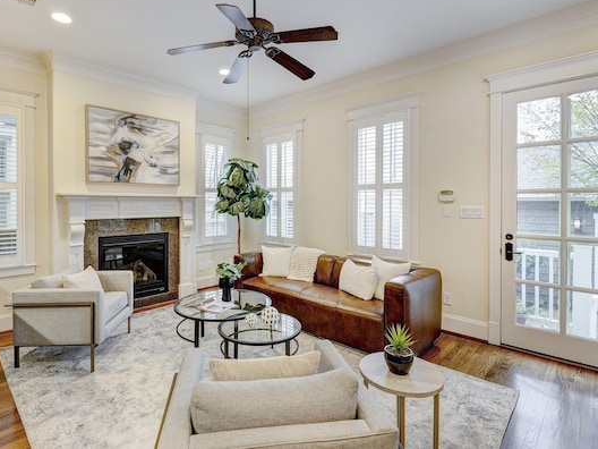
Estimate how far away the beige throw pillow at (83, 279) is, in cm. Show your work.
Endpoints: (63, 279), (100, 279)
True span ~ 35.1 cm
Span in pixels = 100 - 63 = 37 px
Focal length ~ 340 px
Depth = focal length * true span / span in pixels = 340 * 35.1 / 37 = 322.5 cm
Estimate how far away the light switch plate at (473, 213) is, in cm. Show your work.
Endpoints: (459, 212), (484, 212)
True span ~ 24.7 cm
Span in pixels = 484 - 459 = 25 px
Depth = focal length * true span / span in pixels = 340 * 24.7 / 25 = 335.9 cm
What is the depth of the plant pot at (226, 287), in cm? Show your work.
Endpoints: (226, 276), (225, 302)
True span ~ 26.0 cm
Span in pixels = sqrt((226 - 225)**2 + (302 - 276)**2) = 26 px
Depth = focal length * true span / span in pixels = 340 * 26.0 / 26 = 340.0 cm
